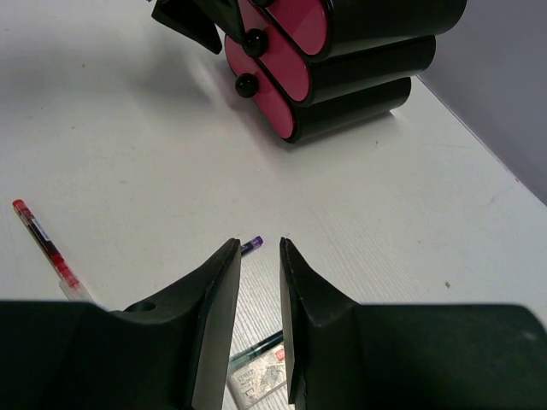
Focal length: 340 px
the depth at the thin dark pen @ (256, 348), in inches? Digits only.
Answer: 11.7
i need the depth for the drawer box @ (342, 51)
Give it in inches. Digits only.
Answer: 12.7
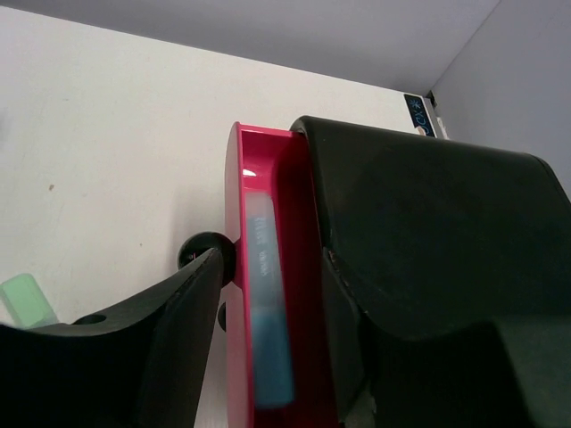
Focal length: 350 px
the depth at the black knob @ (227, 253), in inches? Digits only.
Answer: 6.8
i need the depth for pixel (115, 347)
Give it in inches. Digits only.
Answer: 2.3
